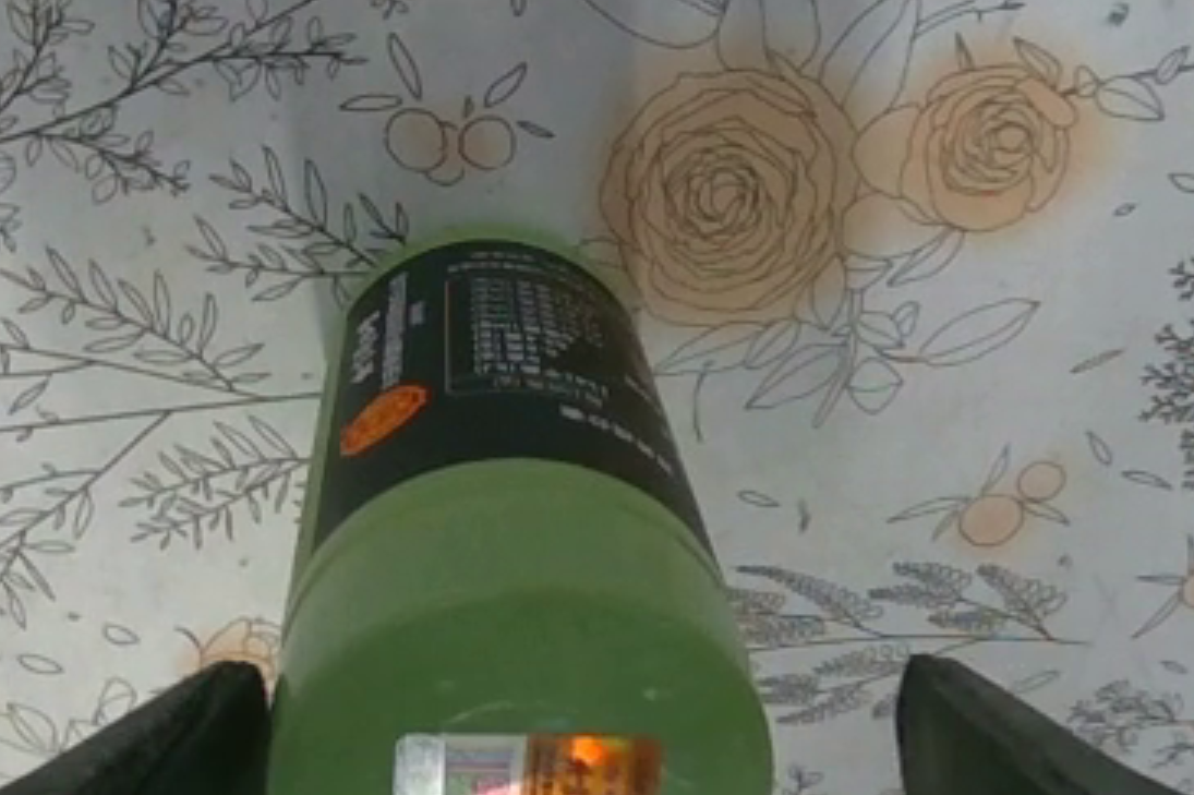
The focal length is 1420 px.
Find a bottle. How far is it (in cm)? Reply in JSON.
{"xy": [515, 669], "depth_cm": 12.9}
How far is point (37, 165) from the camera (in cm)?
20.7
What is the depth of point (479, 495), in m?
0.14
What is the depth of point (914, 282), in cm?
22.9
